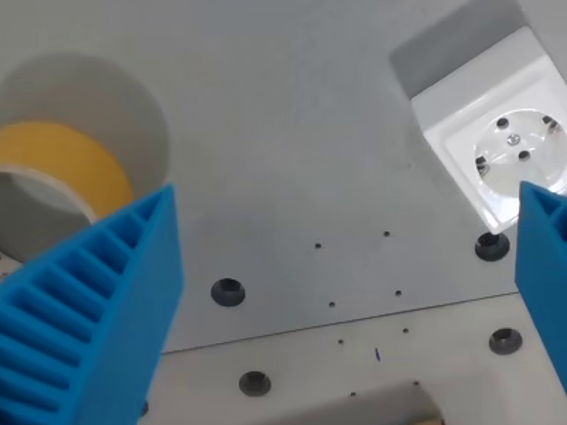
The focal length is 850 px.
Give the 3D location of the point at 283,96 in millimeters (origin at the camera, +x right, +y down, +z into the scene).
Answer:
(0, -55, 406)

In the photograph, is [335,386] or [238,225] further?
[335,386]

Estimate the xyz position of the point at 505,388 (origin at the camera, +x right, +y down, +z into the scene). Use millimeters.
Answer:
(125, 100, 478)

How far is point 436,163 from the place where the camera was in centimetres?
41.7

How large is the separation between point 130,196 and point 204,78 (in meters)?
0.072

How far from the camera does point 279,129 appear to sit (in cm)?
41.3

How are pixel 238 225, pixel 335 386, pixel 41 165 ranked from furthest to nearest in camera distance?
pixel 335 386 > pixel 238 225 > pixel 41 165

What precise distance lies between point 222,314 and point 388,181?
117 millimetres

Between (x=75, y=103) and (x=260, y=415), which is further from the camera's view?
(x=260, y=415)

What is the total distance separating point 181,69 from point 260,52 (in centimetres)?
3.8

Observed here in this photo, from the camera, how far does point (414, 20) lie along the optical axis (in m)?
0.386

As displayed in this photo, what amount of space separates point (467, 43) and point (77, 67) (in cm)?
18.1

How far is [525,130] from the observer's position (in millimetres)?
371

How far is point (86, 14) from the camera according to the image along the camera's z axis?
39.3 cm

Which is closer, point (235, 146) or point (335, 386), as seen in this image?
point (235, 146)

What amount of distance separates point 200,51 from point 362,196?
0.351 feet

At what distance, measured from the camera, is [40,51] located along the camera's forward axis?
1.316ft

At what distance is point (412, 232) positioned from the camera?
435 mm

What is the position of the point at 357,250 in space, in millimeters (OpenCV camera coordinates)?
(38, 20, 441)

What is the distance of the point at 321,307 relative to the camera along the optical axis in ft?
1.503

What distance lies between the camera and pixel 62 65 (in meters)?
0.404

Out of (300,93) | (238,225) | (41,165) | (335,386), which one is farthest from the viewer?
(335,386)

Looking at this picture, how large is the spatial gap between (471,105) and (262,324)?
0.582 feet
